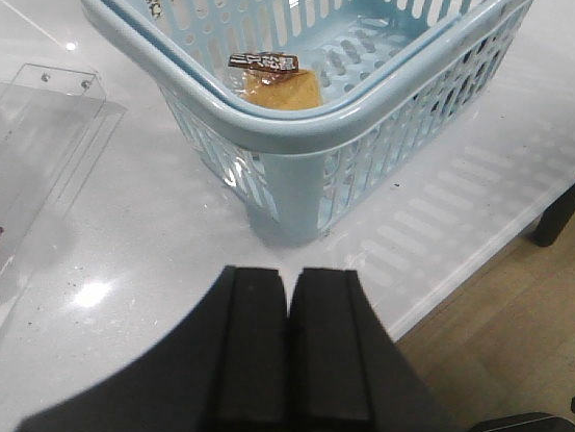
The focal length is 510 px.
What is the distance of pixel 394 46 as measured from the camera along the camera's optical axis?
1.696ft

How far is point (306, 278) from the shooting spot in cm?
10.9

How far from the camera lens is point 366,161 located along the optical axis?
361 mm

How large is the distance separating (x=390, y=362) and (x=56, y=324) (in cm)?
37.4

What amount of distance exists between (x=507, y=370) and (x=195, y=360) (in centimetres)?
116.9

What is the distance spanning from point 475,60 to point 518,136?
0.116 meters

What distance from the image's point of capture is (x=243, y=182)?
0.398 m

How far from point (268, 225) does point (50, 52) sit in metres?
0.332

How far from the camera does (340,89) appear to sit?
0.491 meters

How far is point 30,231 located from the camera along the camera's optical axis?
0.442 meters

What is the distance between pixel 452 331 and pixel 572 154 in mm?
777

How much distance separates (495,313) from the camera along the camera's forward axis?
1163 millimetres

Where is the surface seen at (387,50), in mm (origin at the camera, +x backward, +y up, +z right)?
(-515, 169, 102)

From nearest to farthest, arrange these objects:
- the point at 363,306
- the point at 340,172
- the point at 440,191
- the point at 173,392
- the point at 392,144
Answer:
1. the point at 173,392
2. the point at 363,306
3. the point at 340,172
4. the point at 392,144
5. the point at 440,191

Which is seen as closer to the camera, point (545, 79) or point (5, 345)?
point (5, 345)

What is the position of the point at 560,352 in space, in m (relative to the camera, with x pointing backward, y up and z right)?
(-1.113, -0.290, 0.585)

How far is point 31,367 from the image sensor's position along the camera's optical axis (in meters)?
0.383

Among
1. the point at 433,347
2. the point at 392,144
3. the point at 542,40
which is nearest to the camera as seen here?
the point at 392,144

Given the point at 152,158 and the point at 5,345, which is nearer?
the point at 5,345

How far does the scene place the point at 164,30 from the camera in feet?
1.296

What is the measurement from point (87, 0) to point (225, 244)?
0.678 ft

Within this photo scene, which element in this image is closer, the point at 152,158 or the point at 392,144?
the point at 392,144

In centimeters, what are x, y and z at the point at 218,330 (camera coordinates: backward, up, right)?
(-8.9, -2.0, -1.2)
